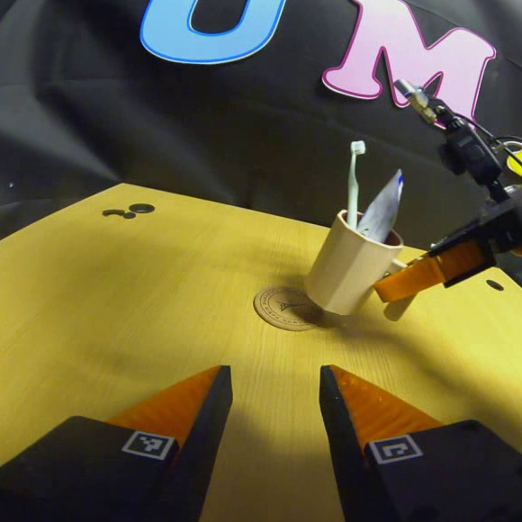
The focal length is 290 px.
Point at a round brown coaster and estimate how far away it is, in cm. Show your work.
Location: (288, 310)
Edges: (254, 300), (320, 316)
Apparent size = √((320 - 254)² + (316 - 300)²) = 68 px
Real size ≈ 9.1 cm
Distance = focal length · real size / apparent size = 290 · 9.1 / 68 = 38.8 cm
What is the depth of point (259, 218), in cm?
66.9
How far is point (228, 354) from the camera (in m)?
0.268
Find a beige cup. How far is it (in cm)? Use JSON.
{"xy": [356, 259], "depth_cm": 29.1}
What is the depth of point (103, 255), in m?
0.366
